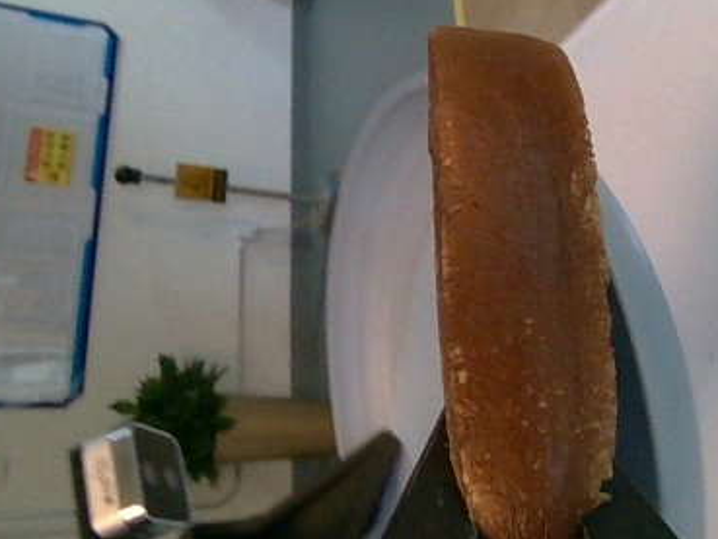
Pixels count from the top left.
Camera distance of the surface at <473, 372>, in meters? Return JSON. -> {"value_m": 0.079}
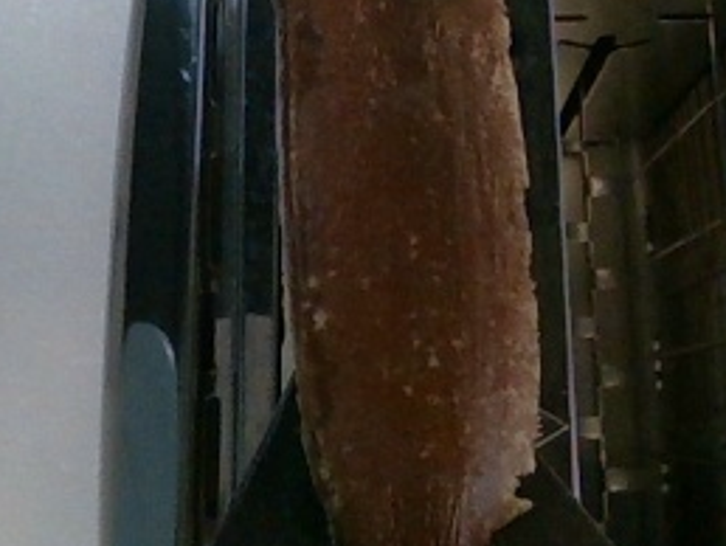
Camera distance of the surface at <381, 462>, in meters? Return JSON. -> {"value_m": 0.076}
